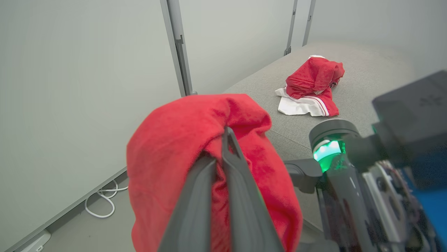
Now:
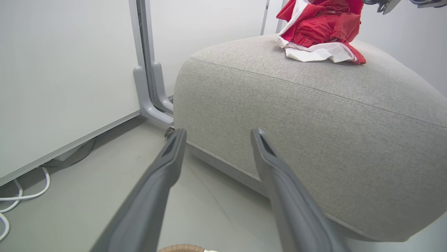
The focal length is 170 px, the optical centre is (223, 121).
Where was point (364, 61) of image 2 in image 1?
[336, 114]
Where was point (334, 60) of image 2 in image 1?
[311, 115]
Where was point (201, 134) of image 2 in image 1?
hidden
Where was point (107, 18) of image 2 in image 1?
[159, 73]
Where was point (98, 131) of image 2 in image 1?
hidden
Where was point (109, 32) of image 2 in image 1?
[161, 81]
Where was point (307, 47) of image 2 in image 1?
[296, 99]
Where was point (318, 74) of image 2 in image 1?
[295, 128]
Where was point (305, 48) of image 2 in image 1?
[294, 99]
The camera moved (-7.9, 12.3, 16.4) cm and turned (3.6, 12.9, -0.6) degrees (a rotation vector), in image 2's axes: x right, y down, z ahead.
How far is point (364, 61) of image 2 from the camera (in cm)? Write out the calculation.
In image 1: (336, 114)
Lens distortion: small
Without the rotation = (336, 114) rotated by (-3.6, -12.9, 0.6) degrees = (287, 126)
Disparity in x = 287 − 364 = -77 px
Pixels from centre = 287 − 223 = 64 px
Depth = (focal length × move right − pixels from centre × move ahead) ÷ disparity = (170 × (-7.9) − 64 × 16.4) ÷ (-77) = (-1343 − 1049.6) ÷ (-77) = -2392.6 ÷ (-77) = 31.1 cm
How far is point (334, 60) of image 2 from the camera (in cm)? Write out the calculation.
In image 1: (311, 115)
Lens distortion: small
Without the rotation = (311, 115) rotated by (-3.6, -12.9, 0.6) degrees = (267, 126)
Disparity in x = 267 − 334 = -67 px
Pixels from centre = 267 − 223 = 44 px
Depth = (focal length × move right − pixels from centre × move ahead) ÷ disparity = (170 × (-7.9) − 44 × 16.4) ÷ (-67) = (-1343 − 721.6) ÷ (-67) = -2064.6 ÷ (-67) = 30.8 cm
